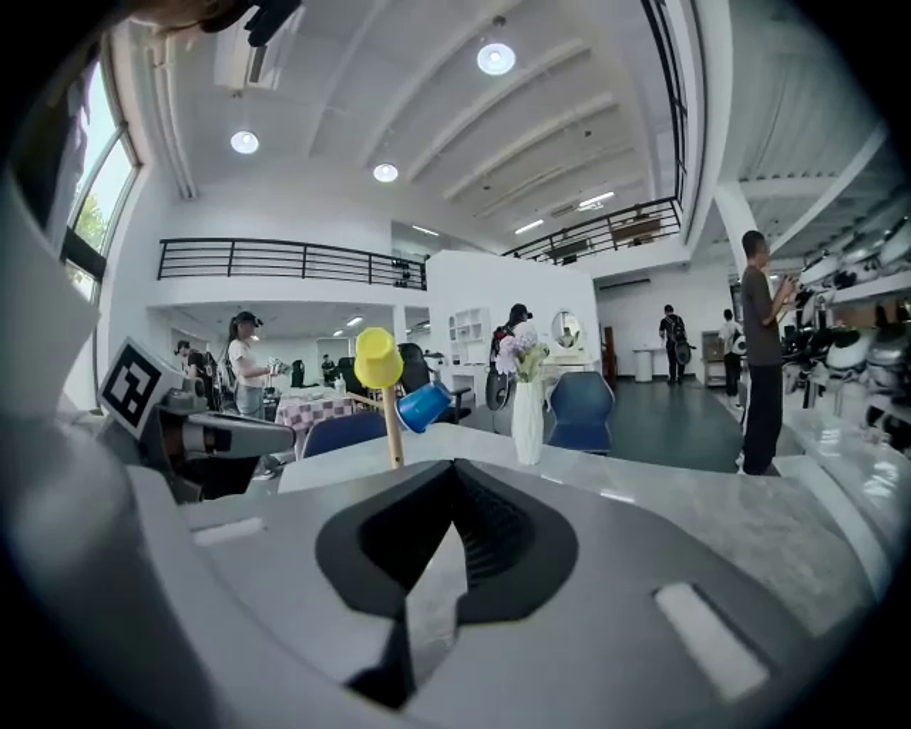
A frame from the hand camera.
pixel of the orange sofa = Not in frame.
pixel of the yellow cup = (379, 359)
